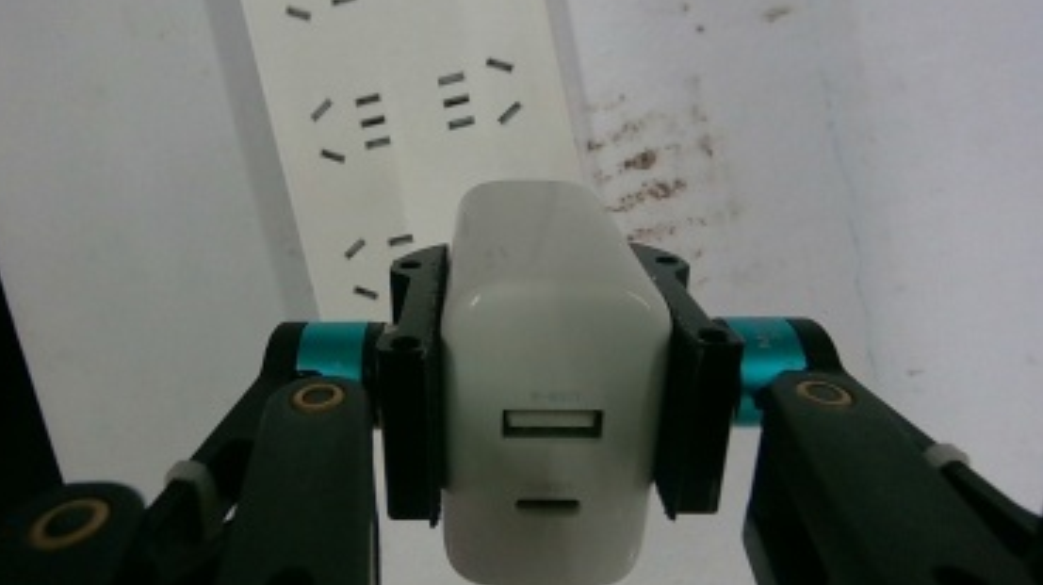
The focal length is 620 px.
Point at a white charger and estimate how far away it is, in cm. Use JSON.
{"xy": [555, 388], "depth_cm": 8.0}
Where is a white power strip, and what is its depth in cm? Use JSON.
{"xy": [394, 91], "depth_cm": 17.8}
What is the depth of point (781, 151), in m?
0.195
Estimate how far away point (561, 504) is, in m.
0.086
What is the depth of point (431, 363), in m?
0.078
